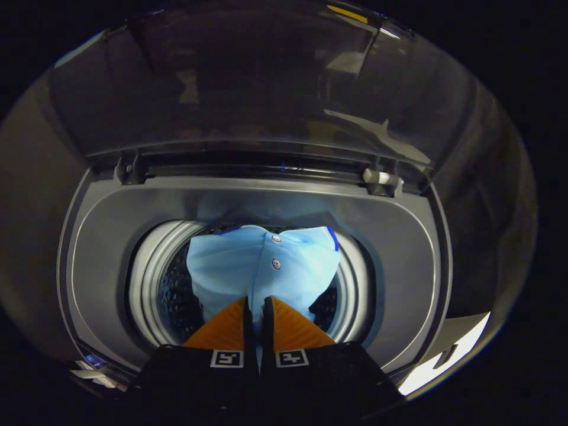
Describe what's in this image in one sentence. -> A gripper with orange fingers holds a light blue garment over the open drum of a top-loading washing machine.
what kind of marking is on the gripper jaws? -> black and white square fiducial-style tags
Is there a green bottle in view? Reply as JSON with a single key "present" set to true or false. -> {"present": false}
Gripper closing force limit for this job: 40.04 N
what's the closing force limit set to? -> 40.04 N
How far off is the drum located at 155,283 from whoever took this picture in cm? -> about 15.4 centimeters
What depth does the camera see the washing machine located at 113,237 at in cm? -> about 14.3 centimeters
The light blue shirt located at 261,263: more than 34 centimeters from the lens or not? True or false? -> false
